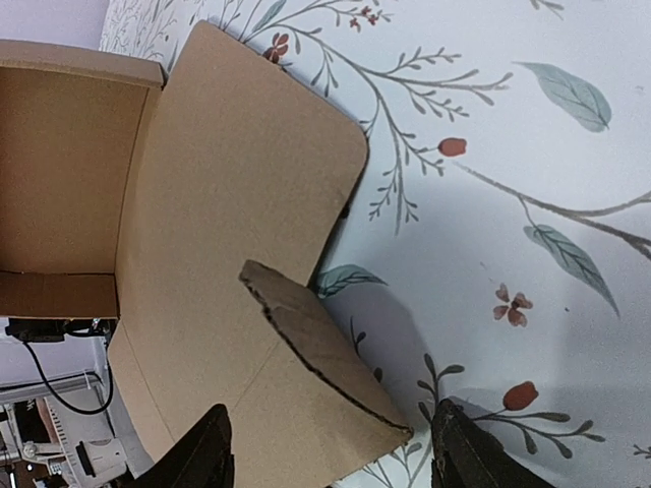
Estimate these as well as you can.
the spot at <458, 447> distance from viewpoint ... 7.2 centimetres.
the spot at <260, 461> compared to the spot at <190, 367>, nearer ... The spot at <260, 461>.
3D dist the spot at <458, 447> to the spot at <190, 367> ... 18.0 centimetres.
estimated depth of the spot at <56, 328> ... 37.8 centimetres.
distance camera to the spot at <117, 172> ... 26.9 centimetres.
